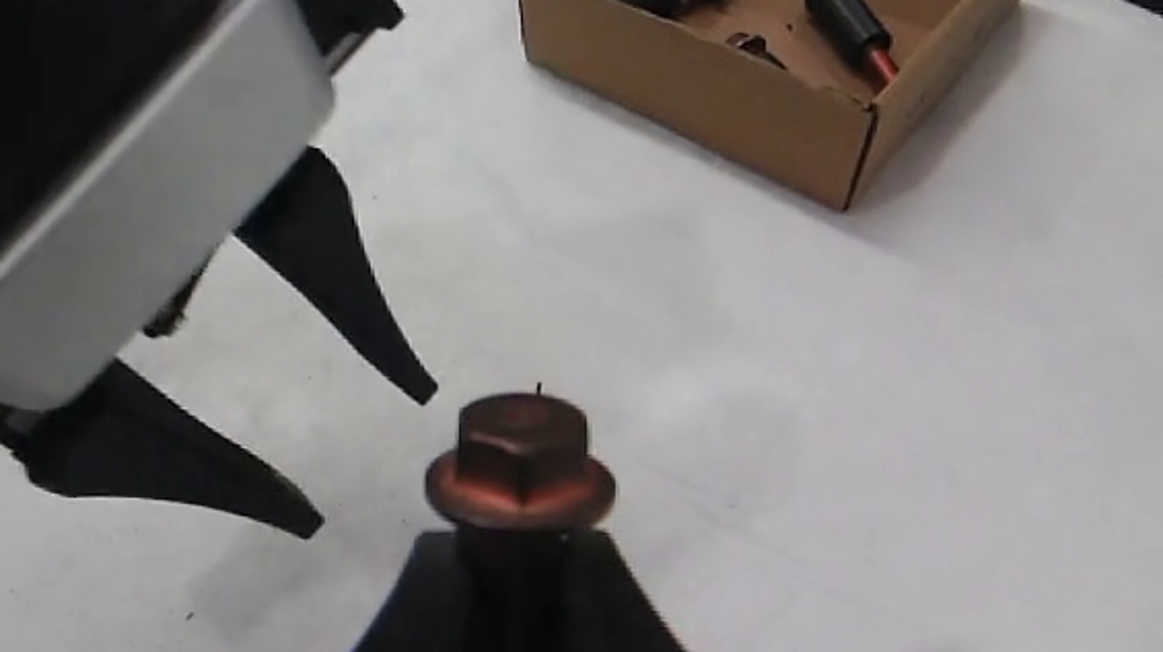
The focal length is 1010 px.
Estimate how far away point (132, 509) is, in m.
0.31
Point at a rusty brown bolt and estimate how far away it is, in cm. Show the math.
Position in the image: (519, 472)
Edges: (437, 462), (597, 462)
Span in the image = 597 − 437 = 160 px
Real span ≈ 1.7 cm
Depth = focal length × real span ÷ span in the image = 1010 × 1.7 ÷ 160 = 10.7 cm
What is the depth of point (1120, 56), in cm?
39.4
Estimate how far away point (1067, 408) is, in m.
0.31
